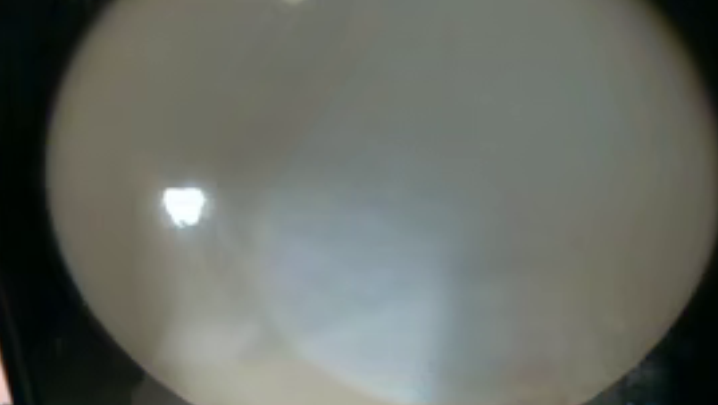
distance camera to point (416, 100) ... 72 millimetres
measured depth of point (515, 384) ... 87 millimetres
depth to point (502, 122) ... 73 millimetres
